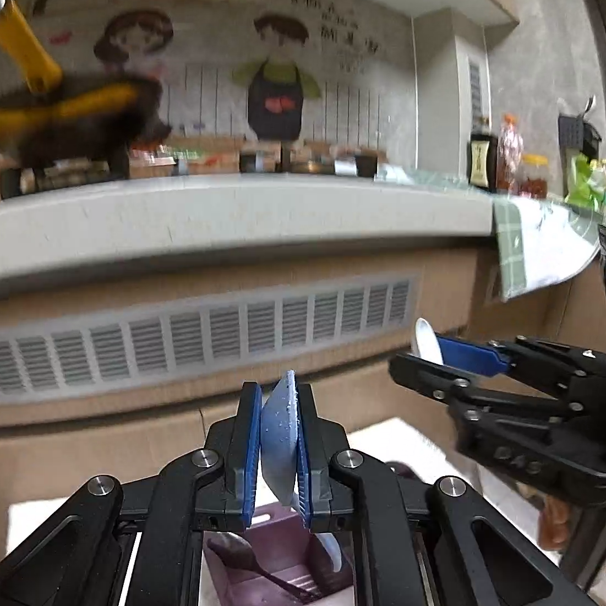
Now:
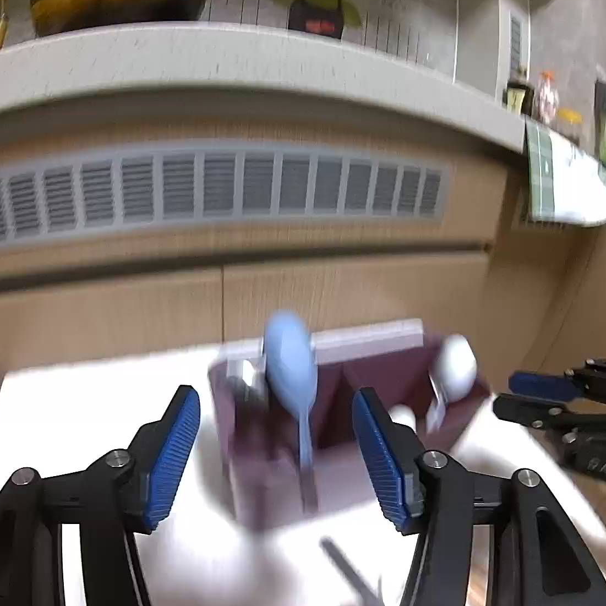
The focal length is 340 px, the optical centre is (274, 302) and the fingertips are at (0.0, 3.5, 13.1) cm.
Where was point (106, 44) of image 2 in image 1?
[55, 216]
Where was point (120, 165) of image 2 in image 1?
[90, 334]
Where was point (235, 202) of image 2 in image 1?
[206, 354]
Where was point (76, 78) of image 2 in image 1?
[32, 254]
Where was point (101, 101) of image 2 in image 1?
[60, 273]
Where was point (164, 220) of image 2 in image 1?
[141, 378]
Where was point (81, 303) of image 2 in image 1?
[73, 445]
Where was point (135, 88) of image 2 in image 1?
[91, 263]
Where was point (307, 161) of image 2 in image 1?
[272, 304]
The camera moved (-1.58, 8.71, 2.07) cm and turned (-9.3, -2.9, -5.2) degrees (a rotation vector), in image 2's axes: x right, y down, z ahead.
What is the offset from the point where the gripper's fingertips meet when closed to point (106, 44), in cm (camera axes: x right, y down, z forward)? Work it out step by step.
Same point in image 1: (55, 216)
Lens distortion: too large to triangulate
Depth ≈ 17.9 cm
Right of the camera ≈ -12.8 cm
Down from the camera ≈ -19.7 cm
From the fingertips = (right, down, depth) − fingertips = (-12.8, -19.7, 17.9) − (0.0, 3.5, 13.1) = (-12.8, -23.2, 4.8) cm
Is that point where the fingertips would close? no
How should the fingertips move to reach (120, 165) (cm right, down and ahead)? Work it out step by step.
Same point in image 1: (90, 334)
Lens distortion: too large to triangulate
Depth ≈ 25.7 cm
Right of the camera ≈ -13.4 cm
Down from the camera ≈ -11.9 cm
From the fingertips = (right, down, depth) − fingertips = (-13.4, -11.9, 25.7) − (0.0, 3.5, 13.1) = (-13.4, -15.4, 12.6) cm
Is that point where the fingertips would close? no
